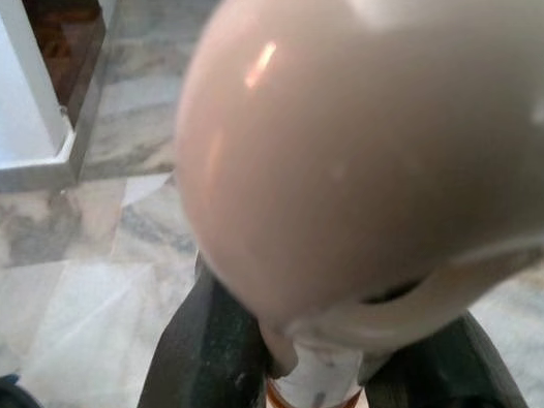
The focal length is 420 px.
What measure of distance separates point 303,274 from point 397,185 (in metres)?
0.019

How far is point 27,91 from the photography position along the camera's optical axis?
41.36 inches

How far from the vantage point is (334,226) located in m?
0.060

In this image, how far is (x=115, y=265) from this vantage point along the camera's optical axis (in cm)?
102.8

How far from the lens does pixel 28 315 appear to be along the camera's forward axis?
93.0cm

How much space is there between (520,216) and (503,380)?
1.03 inches

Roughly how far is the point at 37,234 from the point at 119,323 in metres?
0.376

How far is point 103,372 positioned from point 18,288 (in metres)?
0.316

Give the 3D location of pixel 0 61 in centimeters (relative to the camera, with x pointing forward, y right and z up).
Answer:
(99.4, -62.6, 32.9)

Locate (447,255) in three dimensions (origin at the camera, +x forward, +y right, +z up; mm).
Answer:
(62, 26, -8)

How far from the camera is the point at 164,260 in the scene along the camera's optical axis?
1.043 meters

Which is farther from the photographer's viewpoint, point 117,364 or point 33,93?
point 33,93

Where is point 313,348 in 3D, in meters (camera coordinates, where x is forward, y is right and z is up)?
(0.067, 0.007, -0.023)

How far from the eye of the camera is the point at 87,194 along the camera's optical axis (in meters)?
1.219

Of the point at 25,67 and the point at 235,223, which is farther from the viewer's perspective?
the point at 25,67

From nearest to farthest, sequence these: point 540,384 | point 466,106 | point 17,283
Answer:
1. point 466,106
2. point 540,384
3. point 17,283

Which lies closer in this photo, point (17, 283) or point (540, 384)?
point (540, 384)

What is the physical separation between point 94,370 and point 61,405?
0.264 feet

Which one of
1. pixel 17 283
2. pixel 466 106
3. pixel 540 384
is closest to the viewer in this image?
pixel 466 106

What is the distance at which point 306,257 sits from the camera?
6.2 centimetres

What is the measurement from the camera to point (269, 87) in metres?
0.062

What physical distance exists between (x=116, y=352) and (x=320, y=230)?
927 mm

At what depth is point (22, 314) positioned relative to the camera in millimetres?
932
